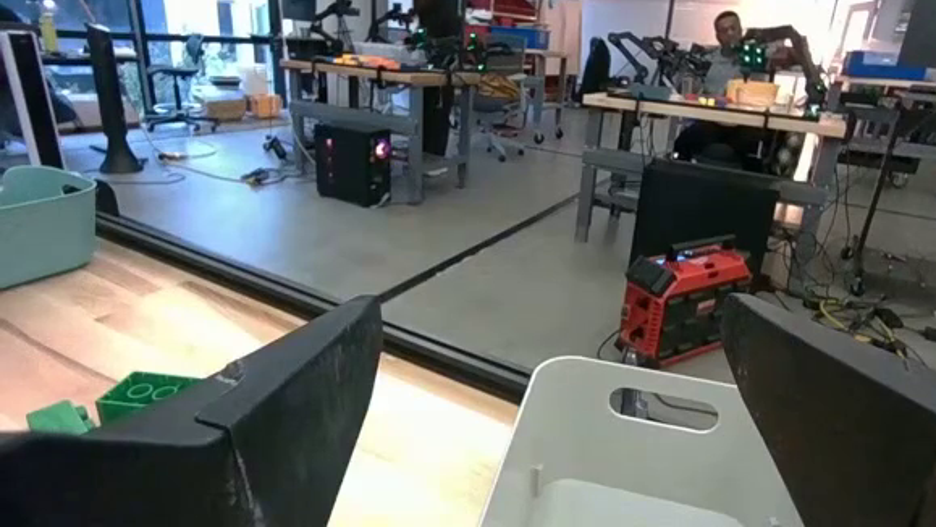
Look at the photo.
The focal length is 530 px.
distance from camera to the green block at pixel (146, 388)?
32.8cm
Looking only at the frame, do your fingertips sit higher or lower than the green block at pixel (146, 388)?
higher
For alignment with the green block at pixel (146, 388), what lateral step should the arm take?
24.3cm to the left
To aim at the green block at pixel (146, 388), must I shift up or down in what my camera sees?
down
